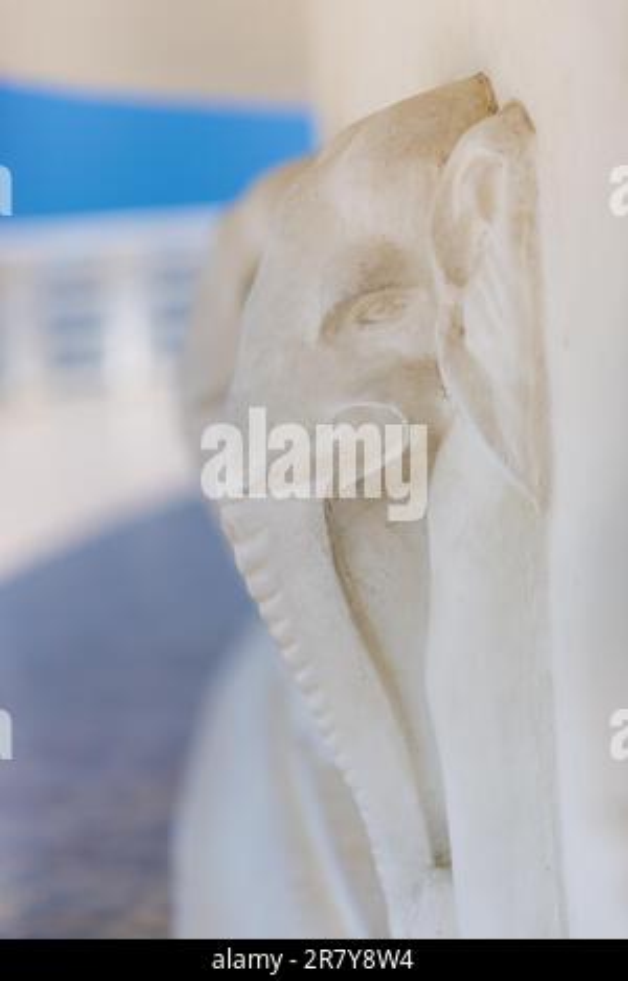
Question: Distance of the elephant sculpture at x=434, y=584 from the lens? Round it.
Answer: Roughly 1.7 m.

